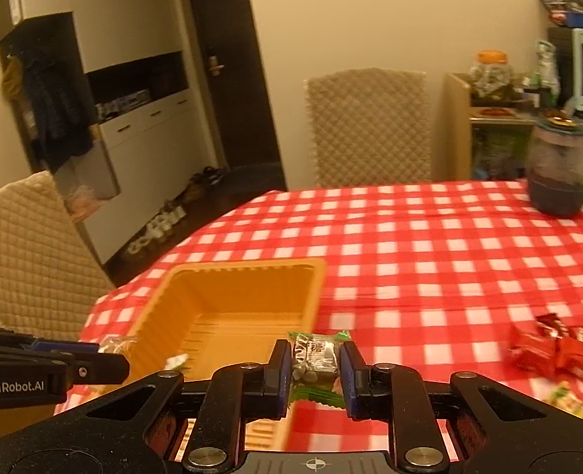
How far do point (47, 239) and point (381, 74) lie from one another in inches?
46.80

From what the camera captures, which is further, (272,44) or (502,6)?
(272,44)

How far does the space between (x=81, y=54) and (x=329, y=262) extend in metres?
2.26

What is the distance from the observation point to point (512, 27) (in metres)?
1.09

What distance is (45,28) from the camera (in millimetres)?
1665

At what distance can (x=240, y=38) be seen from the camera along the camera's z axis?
2.93 m

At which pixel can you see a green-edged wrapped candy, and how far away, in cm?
(316, 354), 13.2 cm

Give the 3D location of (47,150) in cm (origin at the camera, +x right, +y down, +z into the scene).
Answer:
(-150.3, -55.0, 187.0)

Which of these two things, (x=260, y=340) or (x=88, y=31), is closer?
(x=260, y=340)

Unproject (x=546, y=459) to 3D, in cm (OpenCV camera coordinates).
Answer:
(4.4, 3.9, 4.4)

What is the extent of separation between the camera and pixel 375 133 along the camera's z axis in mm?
1261

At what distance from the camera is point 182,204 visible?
9.578ft

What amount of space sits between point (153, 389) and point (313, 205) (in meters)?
0.67

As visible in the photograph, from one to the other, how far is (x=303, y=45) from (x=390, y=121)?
1.660 ft

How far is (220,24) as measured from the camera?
2912 millimetres

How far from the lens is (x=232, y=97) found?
322.9 centimetres

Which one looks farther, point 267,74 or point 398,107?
point 267,74

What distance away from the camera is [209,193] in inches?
123.86
